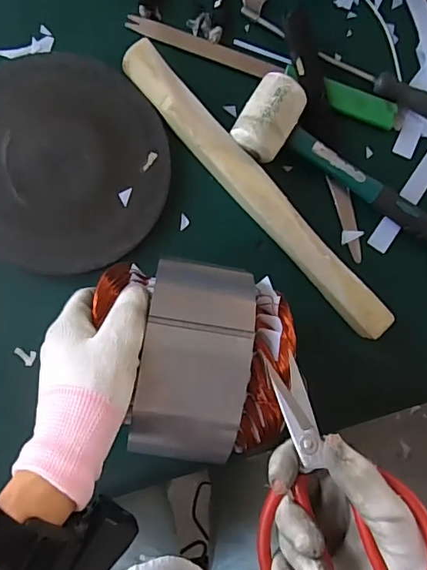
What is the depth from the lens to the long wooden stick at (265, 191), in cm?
44.0
